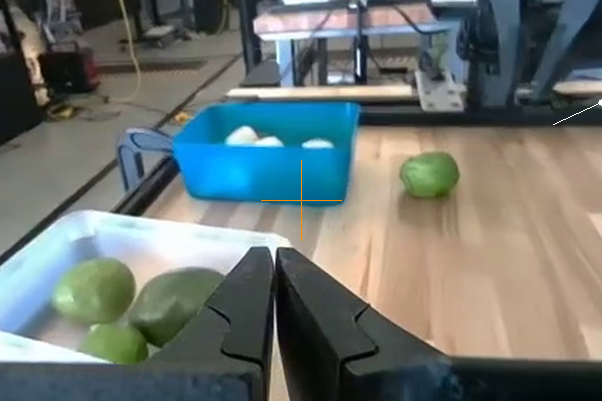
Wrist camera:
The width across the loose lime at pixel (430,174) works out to 5.3 centimeters.
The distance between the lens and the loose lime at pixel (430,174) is 43.4 centimeters.
